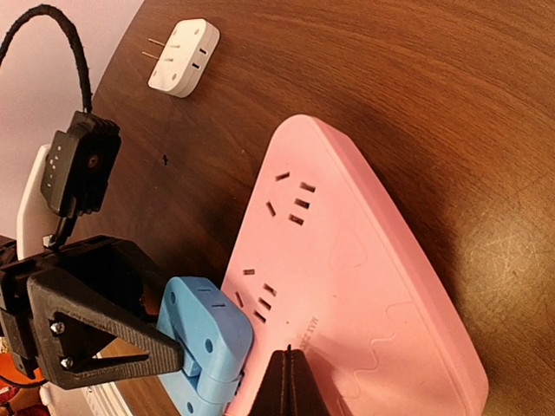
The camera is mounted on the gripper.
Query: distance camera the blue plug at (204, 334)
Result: Roughly 4.2 inches
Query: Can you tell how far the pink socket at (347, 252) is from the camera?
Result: Roughly 3.6 inches
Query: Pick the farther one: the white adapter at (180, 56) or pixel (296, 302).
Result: The white adapter at (180, 56)
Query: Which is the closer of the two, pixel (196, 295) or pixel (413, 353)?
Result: Pixel (413, 353)
